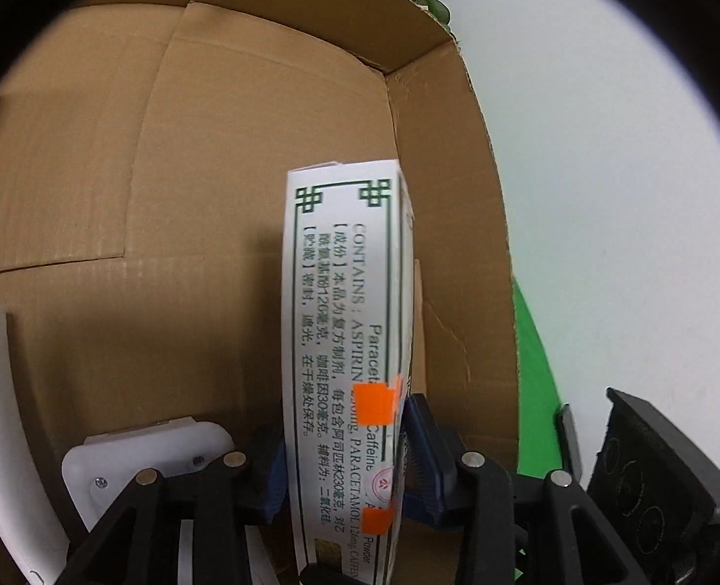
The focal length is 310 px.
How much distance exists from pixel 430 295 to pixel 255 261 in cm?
12.8

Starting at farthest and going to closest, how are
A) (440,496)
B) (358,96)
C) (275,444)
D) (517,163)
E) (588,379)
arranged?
(517,163)
(588,379)
(358,96)
(275,444)
(440,496)

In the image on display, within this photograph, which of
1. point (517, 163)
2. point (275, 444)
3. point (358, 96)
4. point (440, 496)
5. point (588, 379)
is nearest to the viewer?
point (440, 496)

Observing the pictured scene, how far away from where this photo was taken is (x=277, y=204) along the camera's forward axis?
0.149m

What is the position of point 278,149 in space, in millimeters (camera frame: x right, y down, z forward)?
(-45, -81, 152)

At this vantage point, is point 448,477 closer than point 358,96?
Yes

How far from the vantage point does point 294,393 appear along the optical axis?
0.093 metres

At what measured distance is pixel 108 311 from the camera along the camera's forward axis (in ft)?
0.291

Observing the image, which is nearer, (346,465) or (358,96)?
(346,465)

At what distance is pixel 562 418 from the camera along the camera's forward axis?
0.405 m

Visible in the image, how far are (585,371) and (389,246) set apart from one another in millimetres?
580

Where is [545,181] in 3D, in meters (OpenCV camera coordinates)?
(0.373, -0.231, 0.499)

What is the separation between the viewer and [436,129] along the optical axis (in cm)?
20.0

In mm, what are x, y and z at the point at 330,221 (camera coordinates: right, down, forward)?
(-9, -22, 92)

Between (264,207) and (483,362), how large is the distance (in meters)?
0.165

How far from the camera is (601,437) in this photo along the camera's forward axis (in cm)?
40.5

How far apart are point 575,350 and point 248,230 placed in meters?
0.589

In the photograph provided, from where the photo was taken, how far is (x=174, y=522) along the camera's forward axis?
0.055 meters

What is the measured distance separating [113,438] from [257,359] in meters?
0.075

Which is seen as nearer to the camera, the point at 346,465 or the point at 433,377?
the point at 346,465

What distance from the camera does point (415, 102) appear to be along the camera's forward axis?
210 millimetres

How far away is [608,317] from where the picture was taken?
417mm

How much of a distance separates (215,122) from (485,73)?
73.2cm
